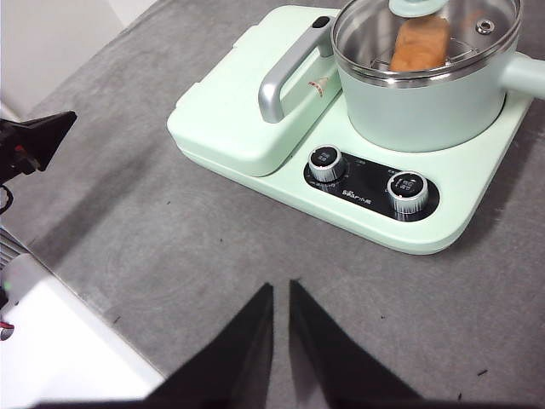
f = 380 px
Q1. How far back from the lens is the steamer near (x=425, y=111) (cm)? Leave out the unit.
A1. 32.9

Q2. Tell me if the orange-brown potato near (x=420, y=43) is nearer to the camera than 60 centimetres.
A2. Yes

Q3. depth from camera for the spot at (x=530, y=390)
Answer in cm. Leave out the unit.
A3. 28.4

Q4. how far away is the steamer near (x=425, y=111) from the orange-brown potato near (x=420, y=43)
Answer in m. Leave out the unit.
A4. 0.060

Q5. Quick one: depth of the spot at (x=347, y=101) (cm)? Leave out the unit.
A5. 38.8

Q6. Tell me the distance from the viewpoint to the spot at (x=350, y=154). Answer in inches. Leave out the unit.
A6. 15.5

